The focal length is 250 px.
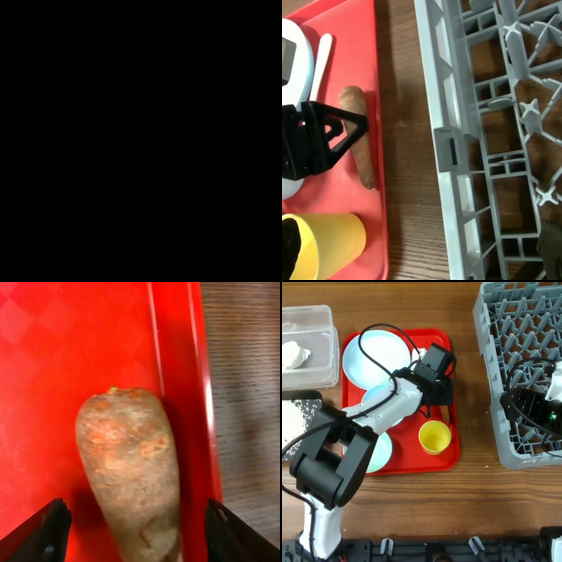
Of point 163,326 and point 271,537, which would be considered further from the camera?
point 271,537

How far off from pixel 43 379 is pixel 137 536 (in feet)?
0.217

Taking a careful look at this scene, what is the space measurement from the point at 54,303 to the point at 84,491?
7.4 cm

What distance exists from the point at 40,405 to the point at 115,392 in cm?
3.6

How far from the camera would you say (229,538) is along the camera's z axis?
7.0cm

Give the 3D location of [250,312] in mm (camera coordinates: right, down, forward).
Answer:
(53, -52, 121)

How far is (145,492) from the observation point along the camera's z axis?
0.253ft

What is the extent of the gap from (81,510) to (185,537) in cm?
4.8

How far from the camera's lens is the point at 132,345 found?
0.343 feet

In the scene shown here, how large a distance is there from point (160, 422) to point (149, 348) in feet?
0.143

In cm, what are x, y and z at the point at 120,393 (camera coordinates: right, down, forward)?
(-0.6, -0.9, 7.6)

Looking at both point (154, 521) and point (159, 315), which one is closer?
point (154, 521)

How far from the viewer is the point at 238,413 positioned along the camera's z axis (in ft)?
0.404

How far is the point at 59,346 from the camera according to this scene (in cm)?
9.7

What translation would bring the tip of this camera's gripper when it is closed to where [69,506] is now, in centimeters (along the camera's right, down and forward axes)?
(-2.7, 0.1, 0.7)

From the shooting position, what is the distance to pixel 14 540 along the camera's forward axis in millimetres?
62

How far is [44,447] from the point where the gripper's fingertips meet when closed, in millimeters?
43

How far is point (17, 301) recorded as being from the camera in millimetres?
91

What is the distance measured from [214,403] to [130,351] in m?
0.046

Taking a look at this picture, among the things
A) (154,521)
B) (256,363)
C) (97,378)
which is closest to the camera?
(154,521)

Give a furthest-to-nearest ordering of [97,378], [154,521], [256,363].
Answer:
[256,363]
[97,378]
[154,521]

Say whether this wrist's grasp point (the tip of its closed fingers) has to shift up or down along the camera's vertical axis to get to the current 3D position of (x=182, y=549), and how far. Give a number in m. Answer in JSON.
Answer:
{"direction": "down", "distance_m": 0.024}

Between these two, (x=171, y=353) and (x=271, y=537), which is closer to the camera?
(x=171, y=353)

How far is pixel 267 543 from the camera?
6.2cm

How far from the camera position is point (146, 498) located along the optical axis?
0.078m

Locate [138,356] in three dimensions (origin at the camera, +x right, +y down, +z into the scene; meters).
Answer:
(-0.001, -0.027, 0.105)

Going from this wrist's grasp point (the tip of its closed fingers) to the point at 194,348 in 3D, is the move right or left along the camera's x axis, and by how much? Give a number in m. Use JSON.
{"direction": "right", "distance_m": 0.023}
